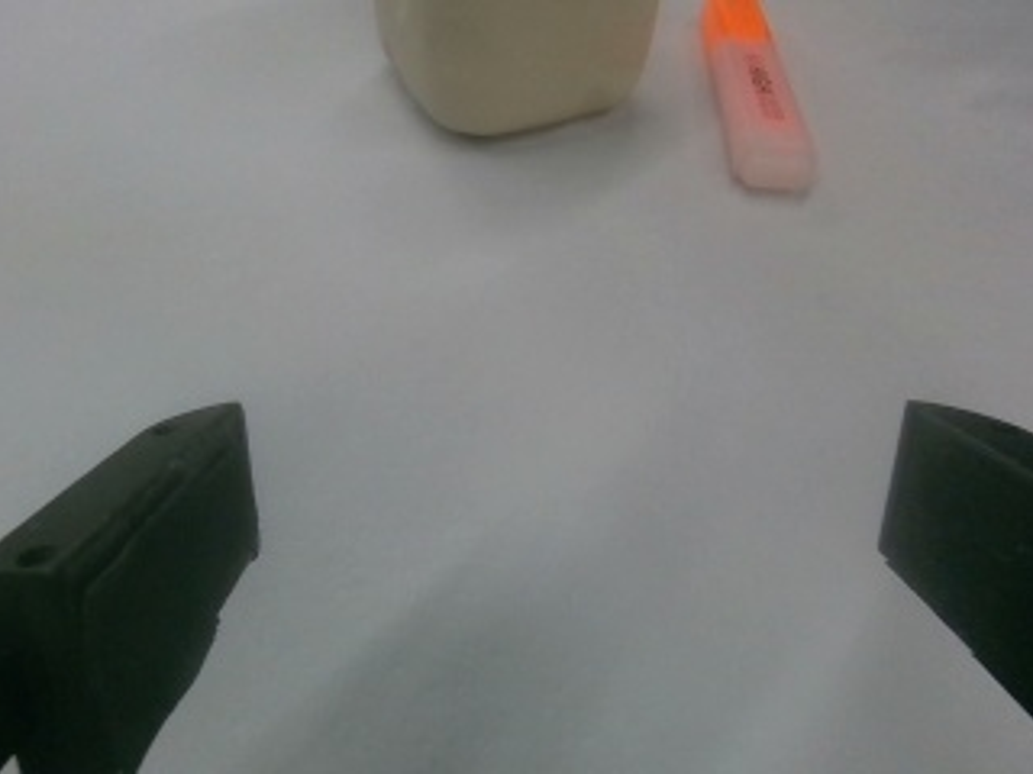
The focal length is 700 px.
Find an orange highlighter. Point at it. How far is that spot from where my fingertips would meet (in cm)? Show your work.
Where the fingertips would meet: at (557, 434), depth ≈ 11.4 cm
Orange highlighter: at (769, 149), depth ≈ 21.9 cm
Forward = object depth - fingertip depth = 21.9 - 11.4 = 10.5 cm
Right of the fingertips ≈ 7.6 cm
Down from the fingertips ≈ -8.2 cm
Distance = √(forward² + right² + down²) = √(10.5² + 7.6² + (-8.2)²) = 15.3 cm
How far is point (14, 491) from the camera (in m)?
0.153
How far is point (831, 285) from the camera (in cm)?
20.1
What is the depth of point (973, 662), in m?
0.136
